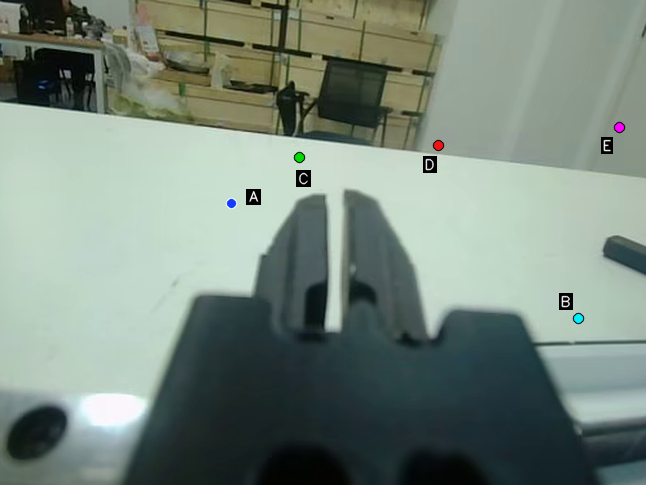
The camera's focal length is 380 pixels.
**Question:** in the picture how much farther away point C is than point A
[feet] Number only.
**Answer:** 0.6

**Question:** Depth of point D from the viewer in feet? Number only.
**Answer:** 8.5

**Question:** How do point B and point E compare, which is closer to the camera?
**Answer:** point B

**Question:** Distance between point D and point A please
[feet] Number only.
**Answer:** 8.1

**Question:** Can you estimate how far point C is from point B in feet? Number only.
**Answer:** 1.3

